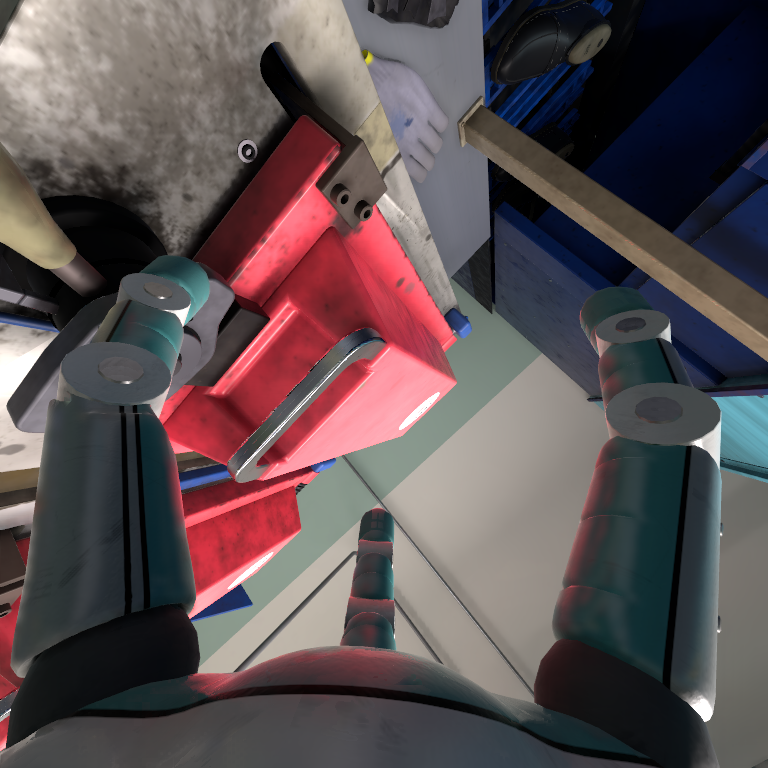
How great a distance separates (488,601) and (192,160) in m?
1.872

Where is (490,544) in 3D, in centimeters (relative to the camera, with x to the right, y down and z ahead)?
(50.0, 75.4, 155.9)

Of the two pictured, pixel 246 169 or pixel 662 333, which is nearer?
pixel 662 333

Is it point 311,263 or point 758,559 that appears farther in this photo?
point 758,559

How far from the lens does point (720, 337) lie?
52.6cm

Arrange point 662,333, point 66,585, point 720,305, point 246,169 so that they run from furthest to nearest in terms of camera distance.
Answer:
point 720,305 > point 246,169 > point 662,333 > point 66,585

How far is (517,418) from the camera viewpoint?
1.555m

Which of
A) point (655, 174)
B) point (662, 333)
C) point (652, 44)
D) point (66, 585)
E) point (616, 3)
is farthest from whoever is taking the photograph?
point (652, 44)

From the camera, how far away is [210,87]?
165 millimetres

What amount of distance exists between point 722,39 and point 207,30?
3.357ft

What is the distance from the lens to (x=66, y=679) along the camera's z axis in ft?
0.121

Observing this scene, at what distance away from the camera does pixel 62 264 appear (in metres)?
0.127

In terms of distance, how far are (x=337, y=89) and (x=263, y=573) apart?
2271 millimetres

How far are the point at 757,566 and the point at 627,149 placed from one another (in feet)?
5.214

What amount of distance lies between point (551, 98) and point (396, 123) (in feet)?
2.350

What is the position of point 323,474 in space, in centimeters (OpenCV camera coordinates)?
(-33.9, 50.7, 186.0)

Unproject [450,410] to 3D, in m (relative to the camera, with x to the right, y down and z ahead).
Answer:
(0.332, 0.132, 1.656)

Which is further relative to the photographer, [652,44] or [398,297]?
[652,44]

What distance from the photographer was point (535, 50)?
57.8 cm

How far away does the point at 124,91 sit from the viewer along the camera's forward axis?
0.146m

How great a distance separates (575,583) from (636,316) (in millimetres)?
74

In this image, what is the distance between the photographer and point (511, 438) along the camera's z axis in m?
1.558

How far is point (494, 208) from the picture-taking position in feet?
3.261
